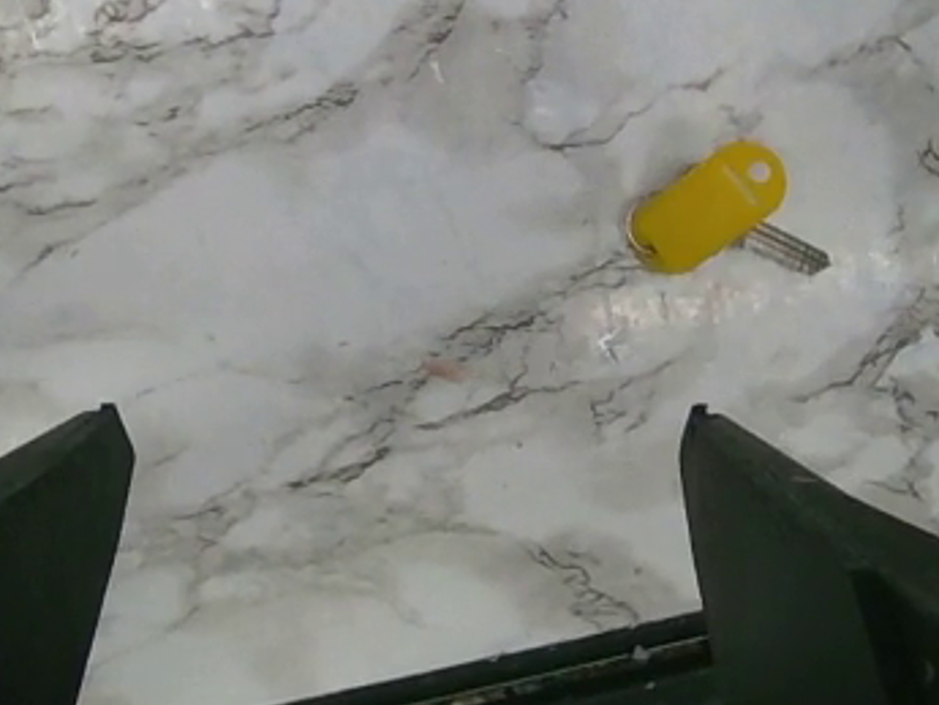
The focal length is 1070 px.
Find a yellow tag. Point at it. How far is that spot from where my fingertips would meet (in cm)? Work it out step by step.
Where the fingertips would meet: at (402, 441), depth: about 14.9 cm
Yellow tag: at (728, 191), depth: about 28.1 cm
Forward = object depth - fingertip depth = 28.1 - 14.9 = 13.2 cm
Right of the fingertips: about 8.0 cm
Down from the fingertips: about -4.9 cm
Distance = sqrt(forward^2 + right^2 + down^2) = sqrt(13.2^2 + 8.0^2 + (-4.9)^2) = 16.2 cm
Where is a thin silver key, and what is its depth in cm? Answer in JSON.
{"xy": [763, 240], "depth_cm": 30.6}
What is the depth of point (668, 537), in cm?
32.1
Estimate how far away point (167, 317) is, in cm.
29.1
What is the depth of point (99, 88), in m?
0.278
